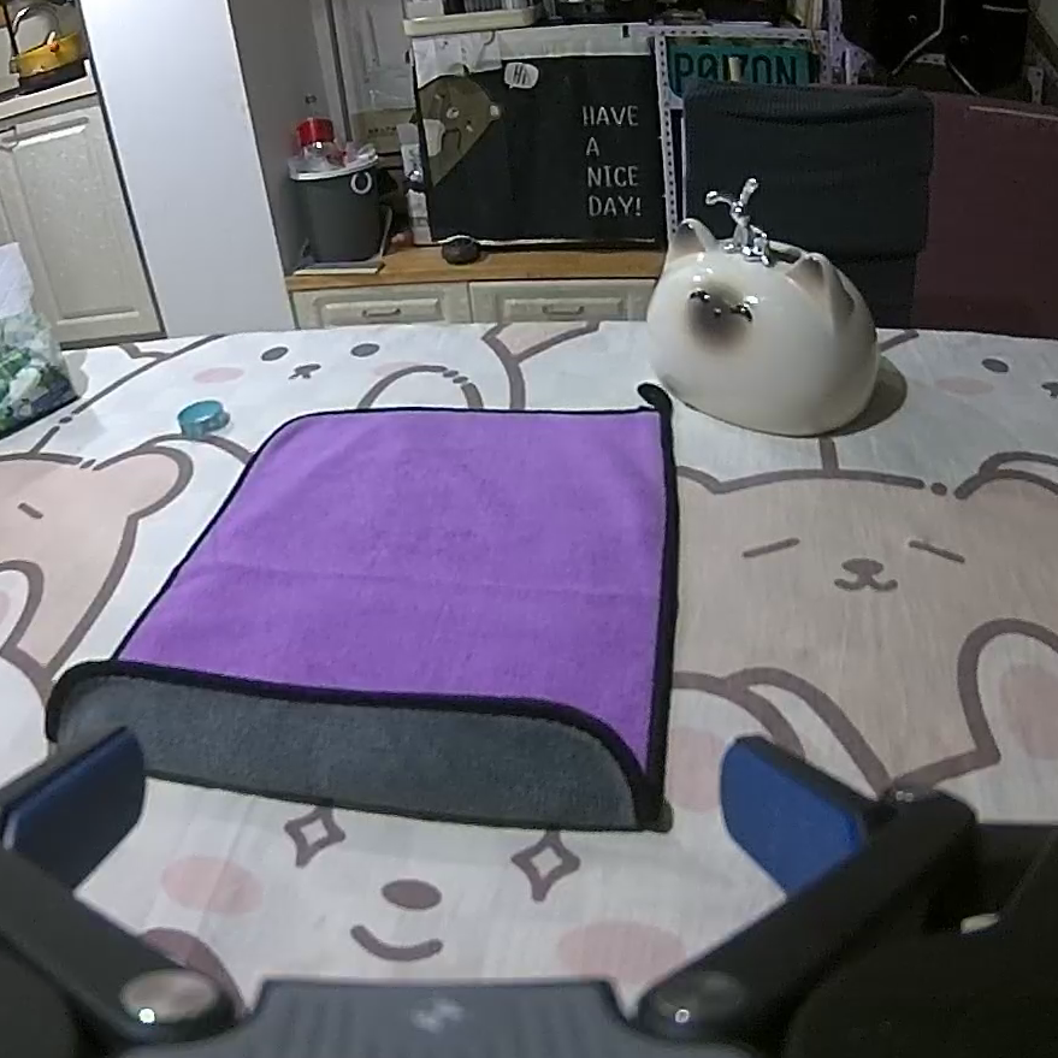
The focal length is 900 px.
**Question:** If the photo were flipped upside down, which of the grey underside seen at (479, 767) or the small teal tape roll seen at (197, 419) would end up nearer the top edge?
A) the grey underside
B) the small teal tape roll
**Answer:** A) the grey underside

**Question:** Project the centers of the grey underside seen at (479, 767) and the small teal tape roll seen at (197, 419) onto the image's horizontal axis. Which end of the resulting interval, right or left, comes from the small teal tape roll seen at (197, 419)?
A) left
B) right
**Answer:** A) left

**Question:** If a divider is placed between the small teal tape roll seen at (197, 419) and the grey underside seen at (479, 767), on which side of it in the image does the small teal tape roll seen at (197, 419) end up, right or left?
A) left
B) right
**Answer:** A) left

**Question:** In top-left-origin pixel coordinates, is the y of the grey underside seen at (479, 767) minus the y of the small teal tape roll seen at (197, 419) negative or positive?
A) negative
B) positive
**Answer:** B) positive

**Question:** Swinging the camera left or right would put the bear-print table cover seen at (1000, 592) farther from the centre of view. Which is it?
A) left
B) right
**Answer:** A) left

